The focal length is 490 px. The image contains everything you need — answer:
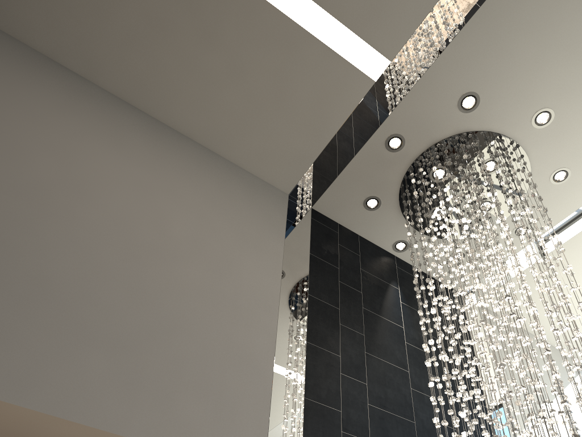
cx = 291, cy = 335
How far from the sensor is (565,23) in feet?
12.7

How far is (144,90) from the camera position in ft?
14.6

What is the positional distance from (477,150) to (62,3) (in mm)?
3823

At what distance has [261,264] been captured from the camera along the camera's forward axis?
442 cm

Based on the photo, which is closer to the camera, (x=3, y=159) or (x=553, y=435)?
(x=553, y=435)

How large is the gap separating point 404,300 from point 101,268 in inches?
130

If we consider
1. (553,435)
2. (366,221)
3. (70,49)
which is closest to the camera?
(553,435)

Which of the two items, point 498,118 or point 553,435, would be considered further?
point 498,118

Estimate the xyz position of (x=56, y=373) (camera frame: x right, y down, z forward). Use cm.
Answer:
(-138, 22, 289)

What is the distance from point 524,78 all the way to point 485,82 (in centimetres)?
32

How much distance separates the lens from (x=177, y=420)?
317cm

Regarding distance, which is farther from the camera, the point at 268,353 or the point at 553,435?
the point at 268,353

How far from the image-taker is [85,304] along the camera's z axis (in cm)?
323

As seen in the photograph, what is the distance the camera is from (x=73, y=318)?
3134 millimetres

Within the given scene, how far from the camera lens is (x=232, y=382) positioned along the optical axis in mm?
3570

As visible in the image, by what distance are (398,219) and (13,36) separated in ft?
13.0

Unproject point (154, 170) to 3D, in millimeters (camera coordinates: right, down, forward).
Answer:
(-1189, -1442, 4264)

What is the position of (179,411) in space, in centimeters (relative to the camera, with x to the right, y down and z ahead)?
(-73, 49, 321)

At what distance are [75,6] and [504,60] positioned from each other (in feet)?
11.6

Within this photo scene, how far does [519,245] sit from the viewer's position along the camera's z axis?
18.5 ft

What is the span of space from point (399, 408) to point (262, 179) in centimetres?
270

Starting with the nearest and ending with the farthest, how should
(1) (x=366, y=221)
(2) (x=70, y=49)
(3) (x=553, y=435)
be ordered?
(3) (x=553, y=435) → (2) (x=70, y=49) → (1) (x=366, y=221)

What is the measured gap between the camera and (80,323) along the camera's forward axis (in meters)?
3.14
